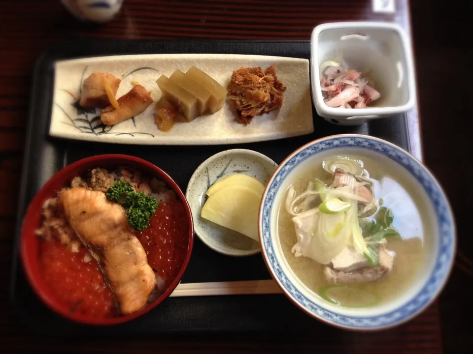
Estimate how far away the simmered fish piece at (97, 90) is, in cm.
34.1
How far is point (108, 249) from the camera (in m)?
0.287
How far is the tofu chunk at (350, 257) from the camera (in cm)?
29.5
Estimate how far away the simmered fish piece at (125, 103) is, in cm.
34.2
